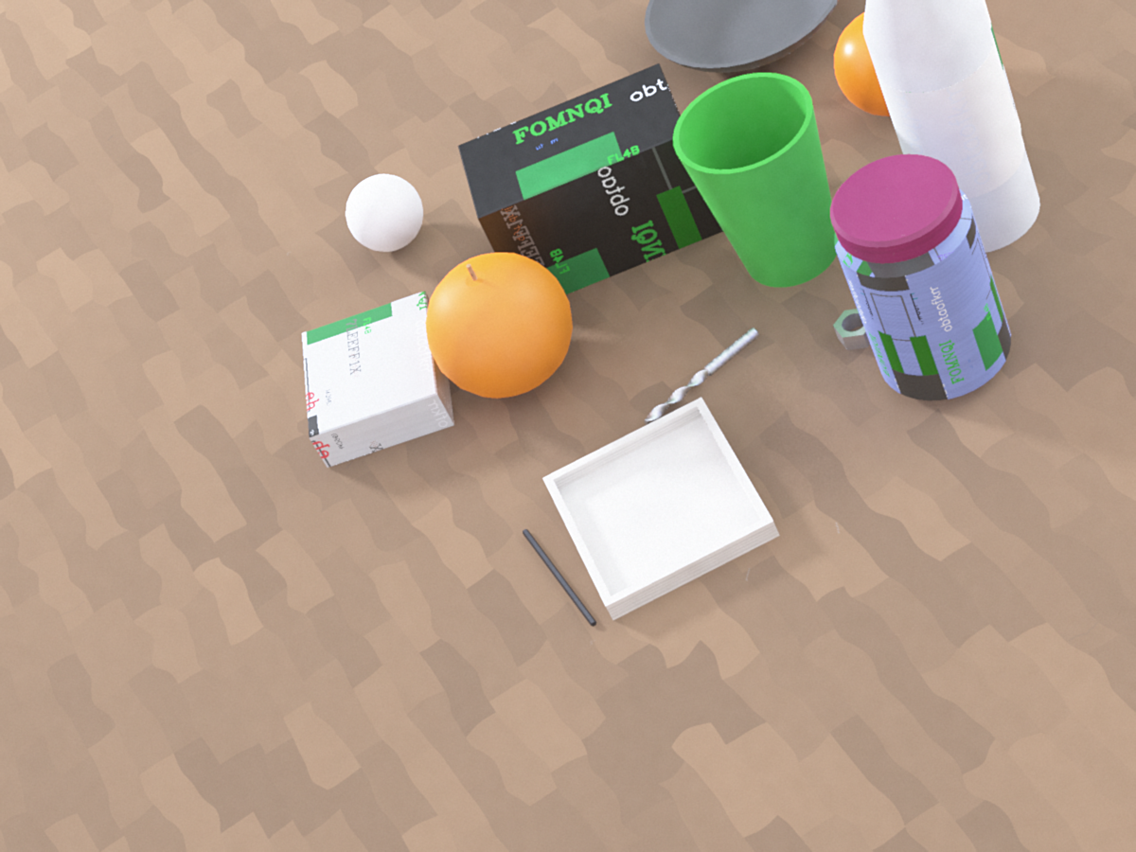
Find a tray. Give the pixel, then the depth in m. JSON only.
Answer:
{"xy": [660, 508], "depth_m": 1.319}

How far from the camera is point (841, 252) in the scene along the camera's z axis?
1260 mm

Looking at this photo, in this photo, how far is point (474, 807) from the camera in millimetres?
1237

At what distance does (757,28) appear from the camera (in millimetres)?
1545

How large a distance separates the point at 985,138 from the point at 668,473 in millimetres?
232

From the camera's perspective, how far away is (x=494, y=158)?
1431mm

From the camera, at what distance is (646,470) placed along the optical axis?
1340mm

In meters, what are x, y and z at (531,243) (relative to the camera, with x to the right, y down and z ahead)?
(-0.020, -0.099, 1.423)

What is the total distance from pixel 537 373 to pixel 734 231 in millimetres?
127

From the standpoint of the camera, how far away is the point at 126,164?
167.6cm

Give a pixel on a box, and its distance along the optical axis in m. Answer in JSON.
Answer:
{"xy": [590, 183], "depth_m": 1.402}

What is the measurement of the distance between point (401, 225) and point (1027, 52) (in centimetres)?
36.6

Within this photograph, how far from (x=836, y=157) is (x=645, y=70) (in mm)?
117

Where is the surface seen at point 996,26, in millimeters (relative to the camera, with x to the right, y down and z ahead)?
(242, -226, 1481)

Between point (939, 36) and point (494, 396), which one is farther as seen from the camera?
point (494, 396)

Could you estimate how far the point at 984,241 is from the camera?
136.0 cm

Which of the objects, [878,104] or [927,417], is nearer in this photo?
[927,417]

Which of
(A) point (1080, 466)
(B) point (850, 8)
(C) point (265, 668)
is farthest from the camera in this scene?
(B) point (850, 8)

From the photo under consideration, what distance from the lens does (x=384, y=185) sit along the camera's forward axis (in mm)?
1502
